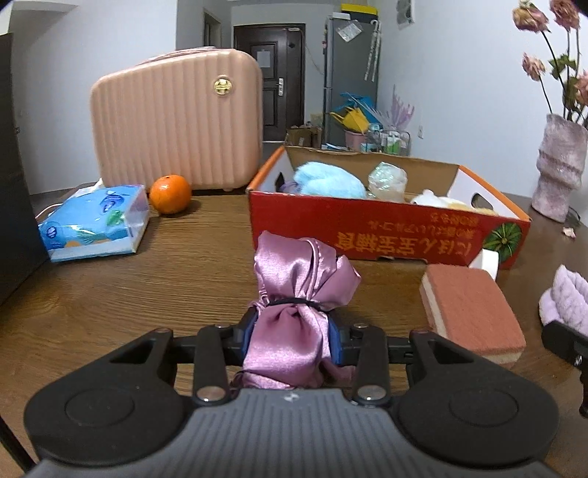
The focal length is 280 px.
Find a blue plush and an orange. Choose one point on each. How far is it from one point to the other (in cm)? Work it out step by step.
Blue plush: at (315, 178), depth ≈ 29.1 cm
Orange: at (170, 195), depth ≈ 35.2 cm
Difference in the image plane ≈ 19.5 cm
Depth difference = 35.2 − 29.1 = 6.1 cm
Total distance = √(difference in the image plane² + depth difference²) = √(19.5² + 6.1²) = 20.4 cm
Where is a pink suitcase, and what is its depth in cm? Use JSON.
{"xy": [186, 113], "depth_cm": 35.9}
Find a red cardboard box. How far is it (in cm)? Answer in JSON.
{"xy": [370, 229], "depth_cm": 26.0}
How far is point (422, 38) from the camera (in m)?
1.32
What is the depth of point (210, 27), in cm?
276.7
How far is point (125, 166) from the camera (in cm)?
39.5
